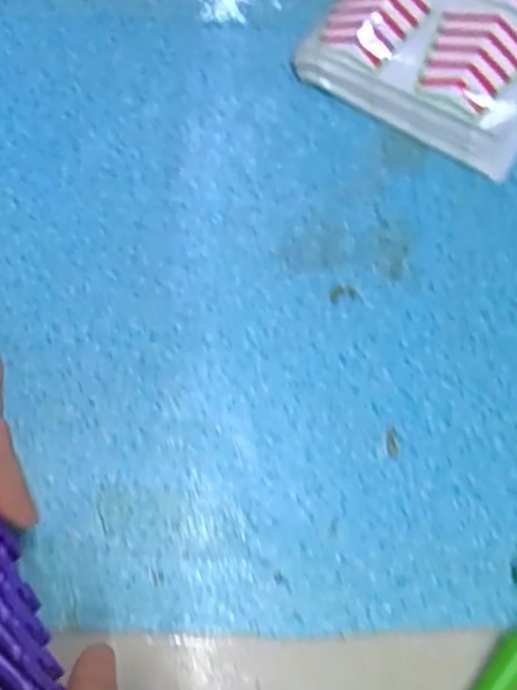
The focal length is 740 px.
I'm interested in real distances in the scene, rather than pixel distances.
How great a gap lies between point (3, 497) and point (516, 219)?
25.3cm

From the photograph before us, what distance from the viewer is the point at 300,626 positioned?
0.887 feet

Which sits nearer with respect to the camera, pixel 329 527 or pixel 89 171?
pixel 329 527

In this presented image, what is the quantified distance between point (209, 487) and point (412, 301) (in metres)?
0.119

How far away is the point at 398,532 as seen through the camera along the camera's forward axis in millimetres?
291

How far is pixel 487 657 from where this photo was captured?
0.903ft

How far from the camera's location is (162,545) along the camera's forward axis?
273mm

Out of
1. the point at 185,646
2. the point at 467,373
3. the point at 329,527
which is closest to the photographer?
the point at 185,646

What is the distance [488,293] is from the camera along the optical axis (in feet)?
1.098

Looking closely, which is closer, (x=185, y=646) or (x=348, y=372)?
(x=185, y=646)

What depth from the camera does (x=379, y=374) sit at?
314mm

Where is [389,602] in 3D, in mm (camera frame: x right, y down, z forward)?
(48, 96, 280)

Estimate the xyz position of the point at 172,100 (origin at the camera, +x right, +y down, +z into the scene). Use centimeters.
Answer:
(-4.1, -11.3, 35.0)

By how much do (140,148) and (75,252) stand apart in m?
0.060

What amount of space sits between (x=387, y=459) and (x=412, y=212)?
11.3 centimetres

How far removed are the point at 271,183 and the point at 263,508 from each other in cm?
14.5

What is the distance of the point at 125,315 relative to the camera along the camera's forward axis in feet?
1.001

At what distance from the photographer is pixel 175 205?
327 mm

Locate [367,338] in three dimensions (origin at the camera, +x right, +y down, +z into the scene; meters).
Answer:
(0.044, -0.002, 0.319)

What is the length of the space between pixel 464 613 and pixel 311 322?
4.96 inches

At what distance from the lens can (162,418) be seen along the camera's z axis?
29.1cm

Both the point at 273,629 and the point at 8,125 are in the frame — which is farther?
the point at 8,125

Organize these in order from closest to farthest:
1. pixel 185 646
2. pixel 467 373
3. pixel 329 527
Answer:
pixel 185 646 → pixel 329 527 → pixel 467 373
